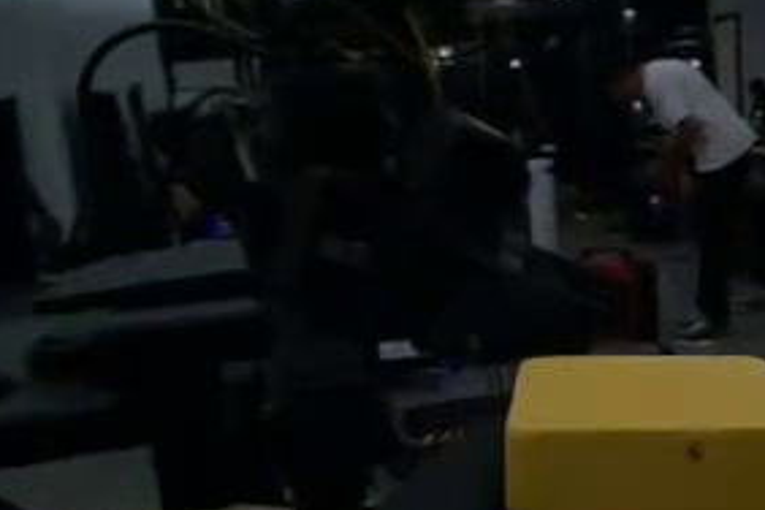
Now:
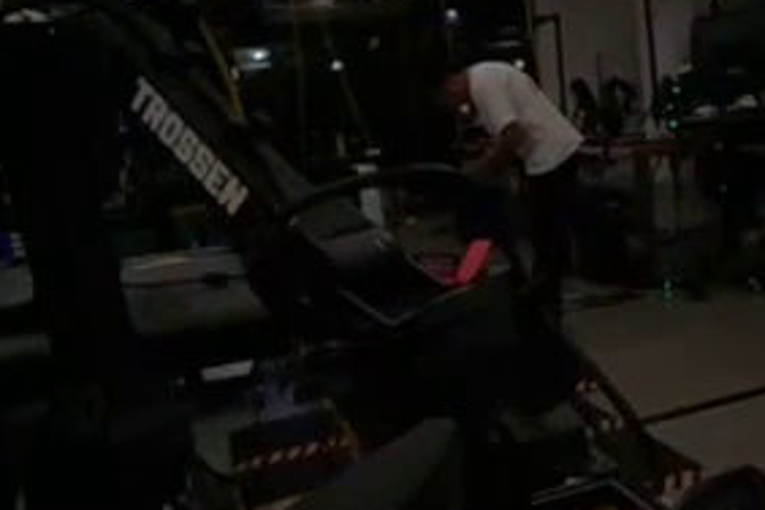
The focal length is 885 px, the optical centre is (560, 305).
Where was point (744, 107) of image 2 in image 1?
out of view
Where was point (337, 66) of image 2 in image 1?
[516, 64]
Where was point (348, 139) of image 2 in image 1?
[525, 134]
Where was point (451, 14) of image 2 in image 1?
[630, 14]
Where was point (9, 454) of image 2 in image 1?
[227, 405]
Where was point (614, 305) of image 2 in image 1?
out of view
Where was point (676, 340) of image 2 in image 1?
out of view
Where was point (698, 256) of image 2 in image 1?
out of view
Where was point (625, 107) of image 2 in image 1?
out of view
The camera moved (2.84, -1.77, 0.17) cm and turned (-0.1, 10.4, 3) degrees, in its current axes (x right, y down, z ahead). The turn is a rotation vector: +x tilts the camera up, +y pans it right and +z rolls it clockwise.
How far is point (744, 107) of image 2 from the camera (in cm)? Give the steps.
Match in image 1: out of view, so can't triangulate
Estimated depth ~ 466.5 cm
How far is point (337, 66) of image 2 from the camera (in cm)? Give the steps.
Match in image 1: (516, 64)
Lens distortion: small
With the camera's turn undone = (516, 64) rotated by (0.1, -10.4, -3) degrees = (339, 63)
Shift in y = 63 - 66 = -3 px, too small to triangulate
Estimated depth ~ 510.2 cm
